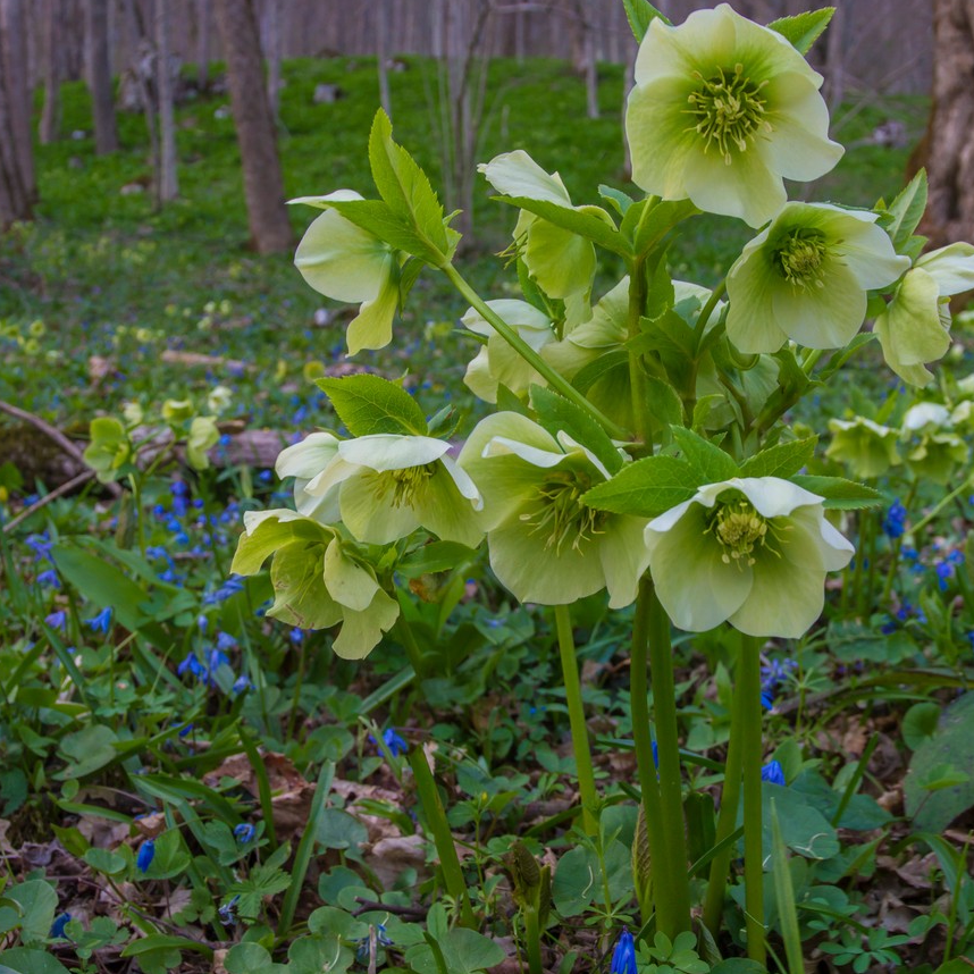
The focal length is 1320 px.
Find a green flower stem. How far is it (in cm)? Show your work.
Pixel: (750, 790)
Opposite edges: (748, 634), (757, 962)
Apparent span = √((757 − 748)² + (962 − 634)²) = 328 px
Physical span ≈ 11.0 cm
Depth = focal length × physical span / apparent span = 1320 × 11.0 / 328 = 44.3 cm
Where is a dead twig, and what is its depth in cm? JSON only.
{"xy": [47, 433], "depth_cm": 111.1}
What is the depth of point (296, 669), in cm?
77.9
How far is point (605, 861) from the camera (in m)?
0.521
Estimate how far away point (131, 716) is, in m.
0.692
